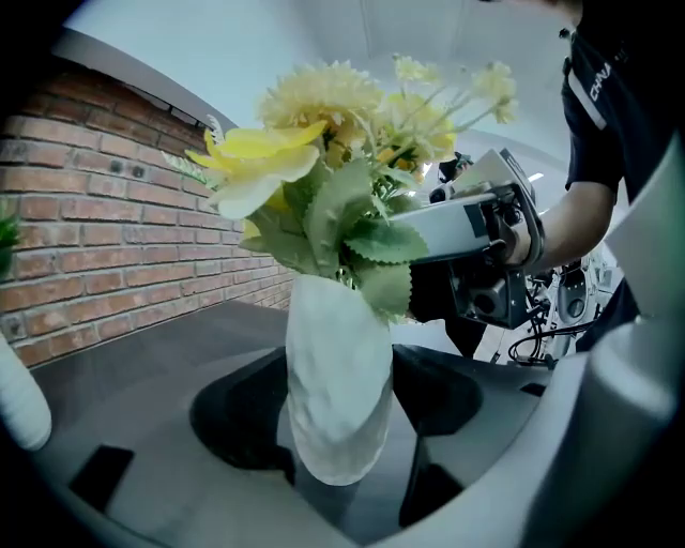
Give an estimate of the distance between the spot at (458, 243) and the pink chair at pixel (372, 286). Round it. I'd need a view that shows the pink chair, and this one doesn't.
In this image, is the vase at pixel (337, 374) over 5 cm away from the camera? Yes.
